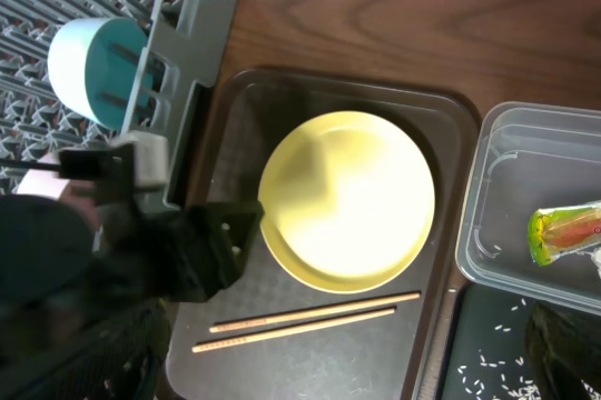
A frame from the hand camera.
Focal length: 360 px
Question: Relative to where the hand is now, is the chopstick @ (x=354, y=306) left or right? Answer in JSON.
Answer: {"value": "right"}

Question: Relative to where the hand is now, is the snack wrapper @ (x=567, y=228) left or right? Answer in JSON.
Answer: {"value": "right"}

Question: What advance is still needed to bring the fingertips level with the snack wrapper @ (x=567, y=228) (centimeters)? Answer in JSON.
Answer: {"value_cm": 19.8}

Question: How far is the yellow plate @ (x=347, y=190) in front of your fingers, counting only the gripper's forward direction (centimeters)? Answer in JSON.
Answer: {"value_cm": 28.5}

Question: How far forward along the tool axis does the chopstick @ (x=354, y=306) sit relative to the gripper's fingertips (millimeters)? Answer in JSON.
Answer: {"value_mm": 224}

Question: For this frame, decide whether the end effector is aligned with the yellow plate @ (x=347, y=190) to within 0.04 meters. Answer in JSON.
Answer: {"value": false}

